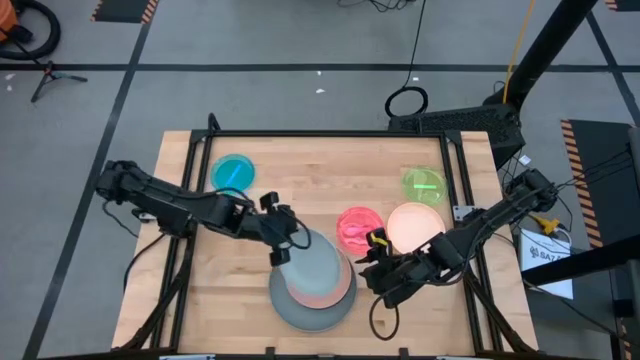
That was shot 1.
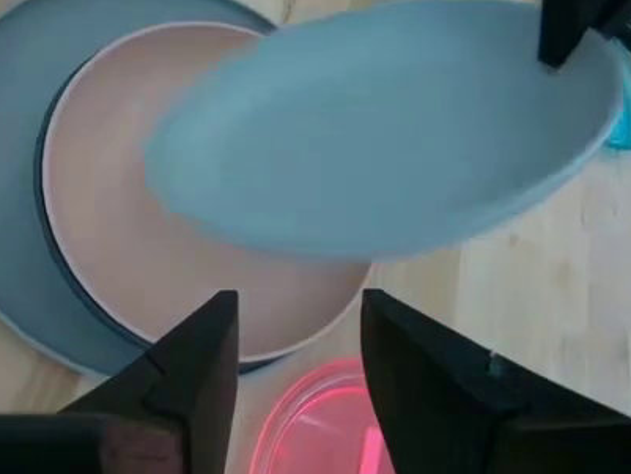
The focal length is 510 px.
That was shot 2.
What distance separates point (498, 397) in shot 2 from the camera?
Looking through the camera, point (498, 397) in shot 2 is about 0.066 m away.
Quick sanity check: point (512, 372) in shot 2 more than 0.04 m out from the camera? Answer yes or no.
yes
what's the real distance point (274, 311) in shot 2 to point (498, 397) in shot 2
The direct distance between point (274, 311) in shot 2 and point (498, 397) in shot 2 works out to 0.245 m.
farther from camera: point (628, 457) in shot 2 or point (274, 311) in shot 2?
Looking at point (628, 457) in shot 2 and point (274, 311) in shot 2, the one further back is point (274, 311) in shot 2.
